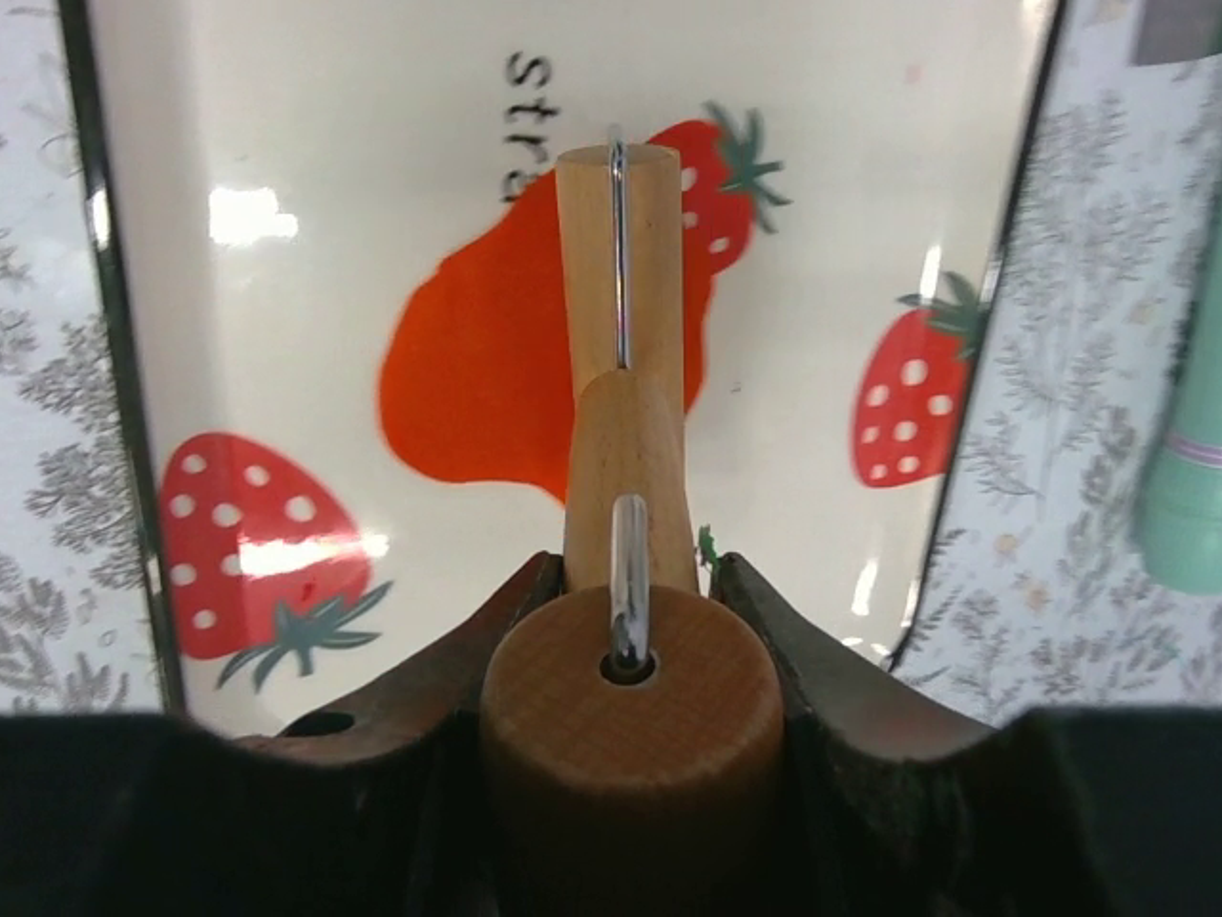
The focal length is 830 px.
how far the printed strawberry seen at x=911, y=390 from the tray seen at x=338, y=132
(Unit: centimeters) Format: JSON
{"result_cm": 20.8}
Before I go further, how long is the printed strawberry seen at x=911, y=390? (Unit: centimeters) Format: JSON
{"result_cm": 7.2}
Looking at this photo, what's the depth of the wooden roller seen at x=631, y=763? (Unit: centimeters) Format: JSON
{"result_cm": 7.6}
